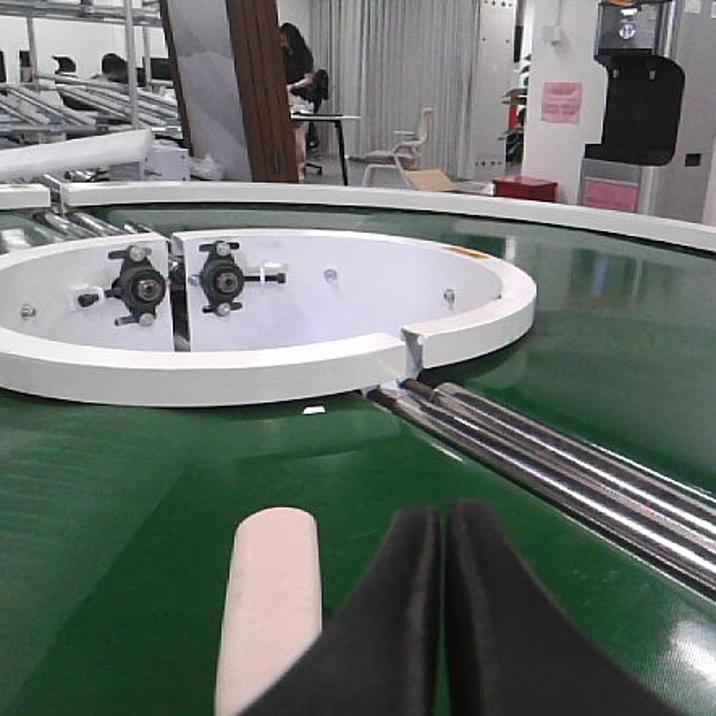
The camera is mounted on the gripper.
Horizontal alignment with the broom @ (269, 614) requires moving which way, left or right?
left
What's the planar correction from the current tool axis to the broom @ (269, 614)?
left by 0.065 metres / down by 0.135 metres
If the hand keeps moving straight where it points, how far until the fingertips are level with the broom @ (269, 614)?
about 0.155 metres
